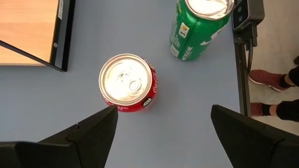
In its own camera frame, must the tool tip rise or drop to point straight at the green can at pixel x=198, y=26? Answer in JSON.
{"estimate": "up"}
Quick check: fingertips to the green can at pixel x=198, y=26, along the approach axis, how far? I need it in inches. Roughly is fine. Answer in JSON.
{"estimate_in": 3}
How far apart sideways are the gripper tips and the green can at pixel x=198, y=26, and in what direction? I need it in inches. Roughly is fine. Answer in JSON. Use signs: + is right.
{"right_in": 2}
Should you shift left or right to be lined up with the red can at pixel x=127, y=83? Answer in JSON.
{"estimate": "left"}
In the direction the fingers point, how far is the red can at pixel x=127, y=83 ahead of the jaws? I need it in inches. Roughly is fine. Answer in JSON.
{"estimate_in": 2}
